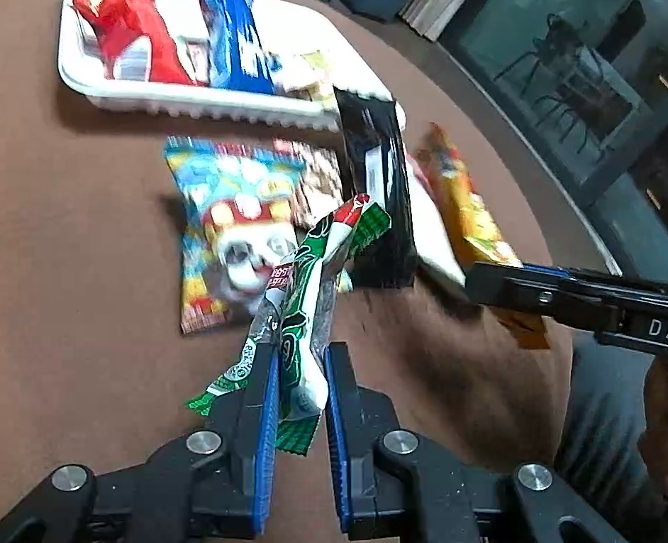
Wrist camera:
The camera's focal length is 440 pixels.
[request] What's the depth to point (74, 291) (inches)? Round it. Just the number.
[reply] 7
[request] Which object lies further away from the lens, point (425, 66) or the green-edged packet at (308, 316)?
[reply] point (425, 66)
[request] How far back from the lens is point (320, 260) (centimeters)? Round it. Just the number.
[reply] 13
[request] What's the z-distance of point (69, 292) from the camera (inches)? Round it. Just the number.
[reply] 7
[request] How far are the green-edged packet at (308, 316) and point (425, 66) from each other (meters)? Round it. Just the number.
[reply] 2.26
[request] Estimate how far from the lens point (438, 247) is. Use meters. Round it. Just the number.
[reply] 0.29
